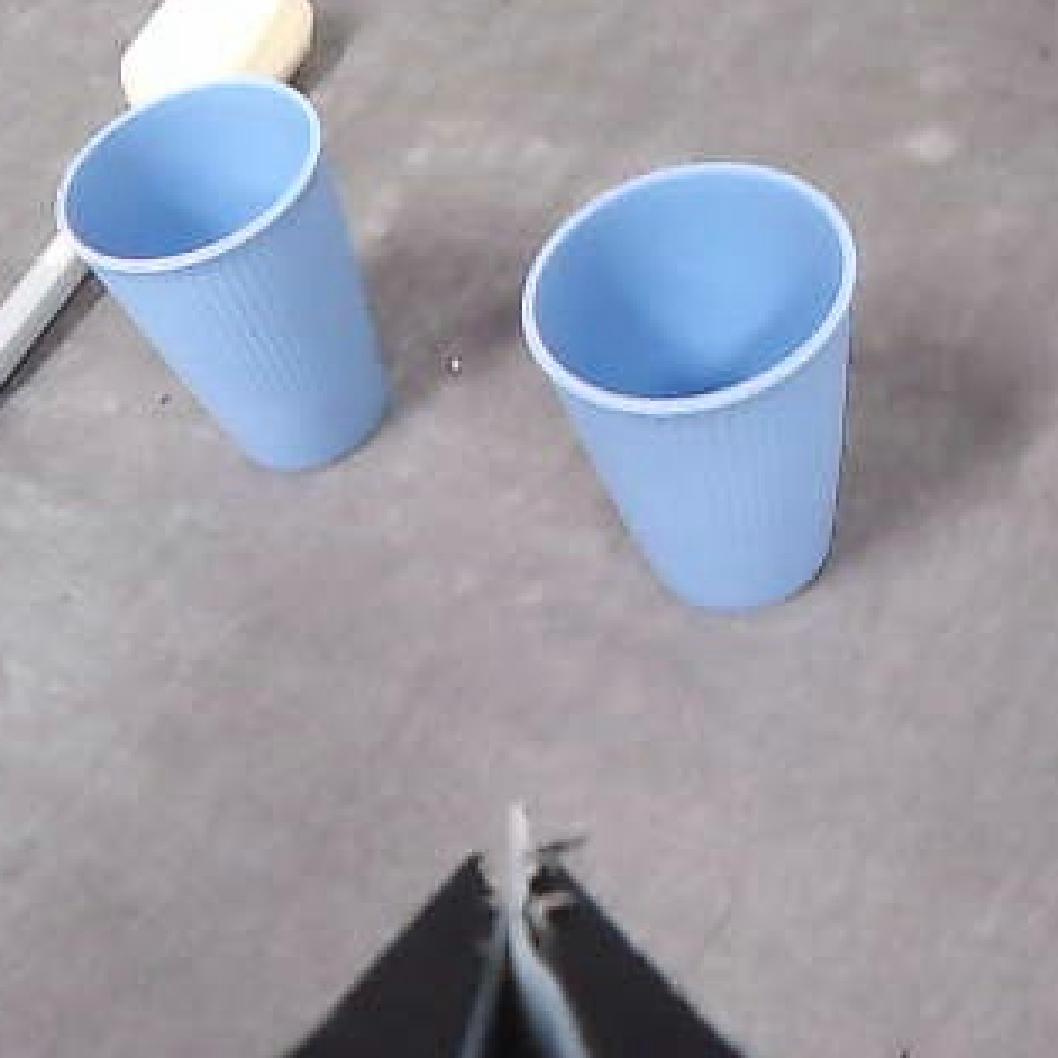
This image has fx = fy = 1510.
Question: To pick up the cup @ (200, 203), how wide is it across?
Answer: 7.0 cm

